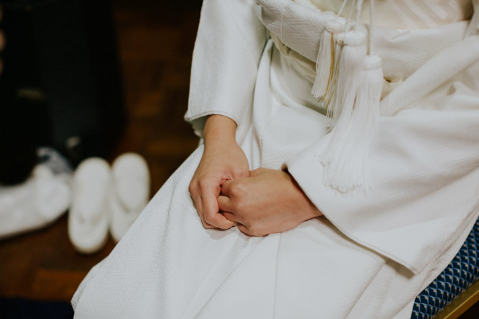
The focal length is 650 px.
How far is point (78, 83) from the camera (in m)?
1.415
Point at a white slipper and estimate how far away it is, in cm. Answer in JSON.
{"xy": [90, 205], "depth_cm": 130.9}
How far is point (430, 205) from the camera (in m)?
0.714
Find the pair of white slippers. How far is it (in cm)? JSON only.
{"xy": [107, 200], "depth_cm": 136.0}
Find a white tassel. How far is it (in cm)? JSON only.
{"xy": [355, 131], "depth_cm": 69.9}
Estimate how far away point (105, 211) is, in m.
1.336
